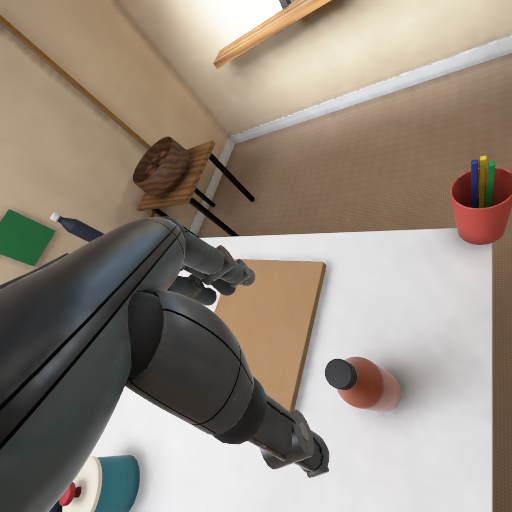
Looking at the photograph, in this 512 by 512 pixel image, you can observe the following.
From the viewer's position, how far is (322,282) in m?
0.56

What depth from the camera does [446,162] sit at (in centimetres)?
134.8

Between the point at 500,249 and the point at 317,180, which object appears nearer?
the point at 500,249

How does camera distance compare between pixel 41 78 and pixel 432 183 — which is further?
pixel 41 78

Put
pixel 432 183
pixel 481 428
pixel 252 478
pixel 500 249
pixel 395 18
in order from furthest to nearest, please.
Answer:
pixel 395 18, pixel 432 183, pixel 500 249, pixel 252 478, pixel 481 428

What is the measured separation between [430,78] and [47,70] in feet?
7.21

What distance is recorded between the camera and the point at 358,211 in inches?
59.42

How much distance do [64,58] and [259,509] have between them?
2205 mm

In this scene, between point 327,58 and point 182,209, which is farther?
point 182,209

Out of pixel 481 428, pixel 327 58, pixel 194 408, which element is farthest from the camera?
pixel 327 58

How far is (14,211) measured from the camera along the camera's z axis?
139.4 centimetres

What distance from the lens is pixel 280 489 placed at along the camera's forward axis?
1.445 feet

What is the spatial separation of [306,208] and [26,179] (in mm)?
1567

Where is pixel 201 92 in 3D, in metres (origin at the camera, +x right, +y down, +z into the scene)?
(-0.445, -1.335, 2.227)

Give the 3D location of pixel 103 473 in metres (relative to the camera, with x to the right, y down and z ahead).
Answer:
(-0.311, 0.443, 0.556)

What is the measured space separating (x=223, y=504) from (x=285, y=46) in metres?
2.17

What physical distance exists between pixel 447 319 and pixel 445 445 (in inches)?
6.62

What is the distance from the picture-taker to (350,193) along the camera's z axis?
159.6cm

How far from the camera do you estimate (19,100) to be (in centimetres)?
141.4

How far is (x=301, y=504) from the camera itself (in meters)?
0.42

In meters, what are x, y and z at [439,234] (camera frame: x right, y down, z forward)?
(0.321, -0.038, 0.477)

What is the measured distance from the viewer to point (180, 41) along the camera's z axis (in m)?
1.89

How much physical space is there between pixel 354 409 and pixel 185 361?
44.4cm
